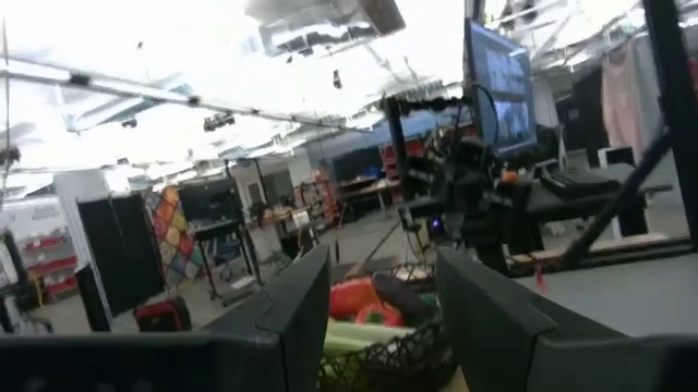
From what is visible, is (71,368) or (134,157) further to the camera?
(134,157)

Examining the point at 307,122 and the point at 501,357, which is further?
the point at 307,122

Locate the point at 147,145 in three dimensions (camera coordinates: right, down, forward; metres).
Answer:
(-2.468, -0.652, 4.237)

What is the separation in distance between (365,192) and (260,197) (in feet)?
4.280

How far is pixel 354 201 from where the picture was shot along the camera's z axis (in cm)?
442.9

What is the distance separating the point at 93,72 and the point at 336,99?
264.3cm

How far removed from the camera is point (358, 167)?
450.8cm

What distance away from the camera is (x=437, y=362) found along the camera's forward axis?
1.358 feet

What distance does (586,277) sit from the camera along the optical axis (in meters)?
0.508

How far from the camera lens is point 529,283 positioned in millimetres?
544

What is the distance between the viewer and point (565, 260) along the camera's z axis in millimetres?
572

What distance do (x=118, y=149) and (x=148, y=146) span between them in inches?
12.84

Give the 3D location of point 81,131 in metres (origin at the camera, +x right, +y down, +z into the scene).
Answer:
(-3.099, -0.780, 3.999)

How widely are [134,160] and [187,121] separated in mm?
767

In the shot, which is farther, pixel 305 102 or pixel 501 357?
pixel 305 102

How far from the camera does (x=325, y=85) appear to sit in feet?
14.940

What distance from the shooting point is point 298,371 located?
6.6 cm
